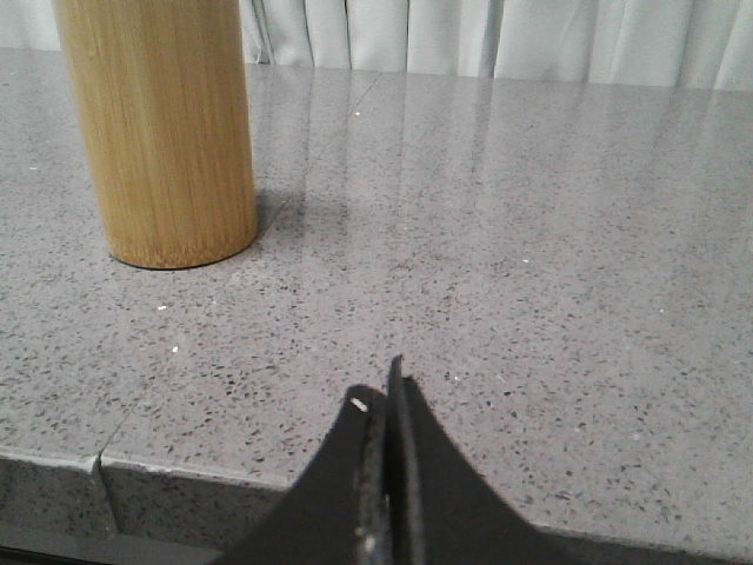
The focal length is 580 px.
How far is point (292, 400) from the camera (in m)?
0.21
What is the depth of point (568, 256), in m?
0.32
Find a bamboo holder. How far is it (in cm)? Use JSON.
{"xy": [159, 131], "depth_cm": 26.1}
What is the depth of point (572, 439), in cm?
20.1
